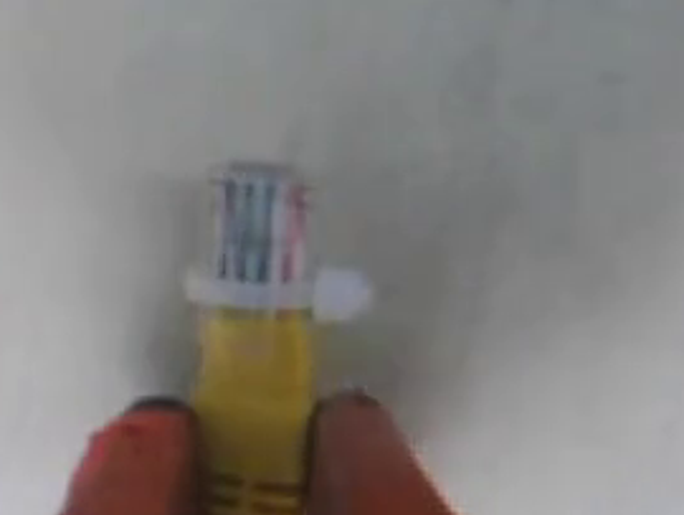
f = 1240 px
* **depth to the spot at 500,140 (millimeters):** 135
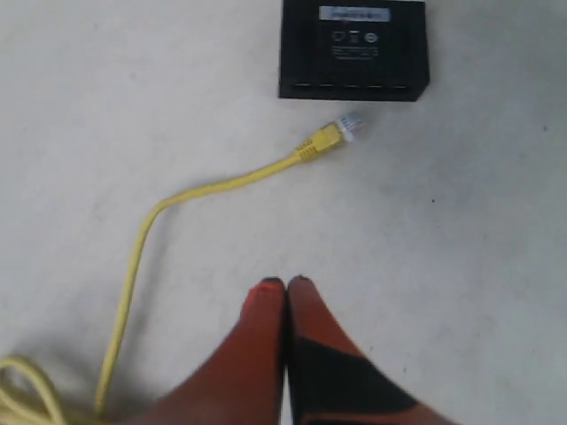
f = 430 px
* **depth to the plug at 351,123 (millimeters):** 231
